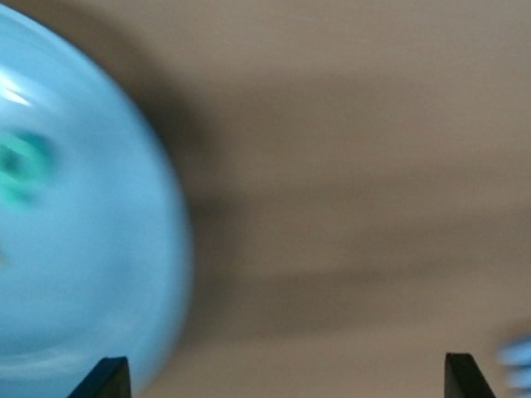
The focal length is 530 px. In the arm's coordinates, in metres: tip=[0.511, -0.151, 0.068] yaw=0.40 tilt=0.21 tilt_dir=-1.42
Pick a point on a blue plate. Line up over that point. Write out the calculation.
Blue plate: at (87, 282)
Where the gripper would land: (309, 255)
Error right in the picture: about -0.100 m
Error up in the picture: about -0.010 m
Picture right, in the arm's axes = (cos(yaw), sin(yaw)) = (cos(0.40), sin(0.40)) = (0.921, 0.389)
Picture up, in the arm's axes = (-sin(yaw), cos(yaw)) = (-0.389, 0.921)
Move = error right * picture right + error up * picture up = -0.100 * (0.921, 0.389) + (-0.010) * (-0.389, 0.921) = (-0.088, -0.048) m
Goal = tip + move = (0.511, -0.151) + (-0.088, -0.048) = (0.423, -0.199) m
Distance to move = sqrt((-0.088)^2 + (-0.048)^2) = 0.100 m
Lined up to begin with (within 0.02 m)? 0.100 >= 0.02, so no
